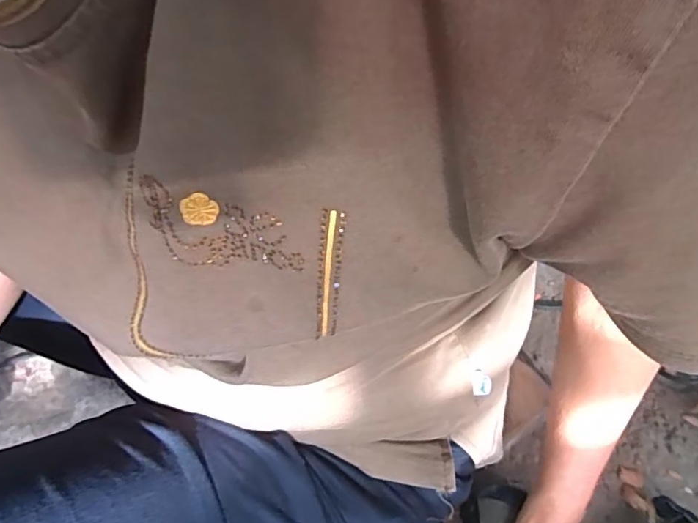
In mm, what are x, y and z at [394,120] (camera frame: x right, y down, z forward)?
(12, -35, 135)

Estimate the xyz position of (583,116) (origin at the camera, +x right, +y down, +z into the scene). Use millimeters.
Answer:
(43, -26, 96)

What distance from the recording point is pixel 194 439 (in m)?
0.270

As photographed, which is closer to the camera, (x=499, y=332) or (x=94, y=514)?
(x=94, y=514)

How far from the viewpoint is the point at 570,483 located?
0.356 meters

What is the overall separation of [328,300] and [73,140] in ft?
0.384

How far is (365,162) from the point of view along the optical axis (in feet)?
0.480

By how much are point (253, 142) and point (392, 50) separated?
4.4 centimetres

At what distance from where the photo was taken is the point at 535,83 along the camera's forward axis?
0.097m

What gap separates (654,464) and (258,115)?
568 millimetres

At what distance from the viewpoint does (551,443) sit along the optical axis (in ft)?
1.184

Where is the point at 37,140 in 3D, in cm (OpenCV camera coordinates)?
(-11.9, -4.6, 21.1)

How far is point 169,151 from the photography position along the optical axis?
14.9 cm

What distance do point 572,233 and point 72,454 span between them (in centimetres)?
24.3

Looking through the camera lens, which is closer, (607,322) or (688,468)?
(607,322)

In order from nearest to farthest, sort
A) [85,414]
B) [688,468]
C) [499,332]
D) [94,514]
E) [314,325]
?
[314,325]
[94,514]
[499,332]
[688,468]
[85,414]

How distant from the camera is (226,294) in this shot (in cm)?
17.9

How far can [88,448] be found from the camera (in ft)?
0.838

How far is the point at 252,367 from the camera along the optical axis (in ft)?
0.693

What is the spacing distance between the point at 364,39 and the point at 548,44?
0.045 meters

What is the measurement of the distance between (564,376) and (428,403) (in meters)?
0.124

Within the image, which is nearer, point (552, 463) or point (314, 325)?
point (314, 325)

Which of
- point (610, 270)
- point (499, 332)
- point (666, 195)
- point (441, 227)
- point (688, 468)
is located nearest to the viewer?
point (666, 195)
